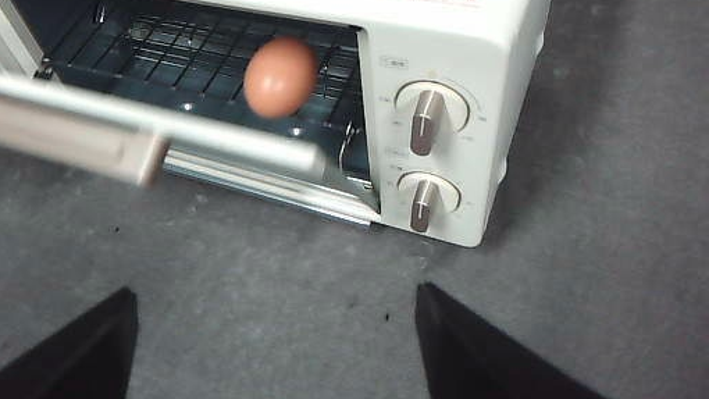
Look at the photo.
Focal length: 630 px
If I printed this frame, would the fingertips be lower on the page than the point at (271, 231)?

yes

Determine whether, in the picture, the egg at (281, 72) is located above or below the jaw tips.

above

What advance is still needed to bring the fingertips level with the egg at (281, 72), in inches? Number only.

11.1

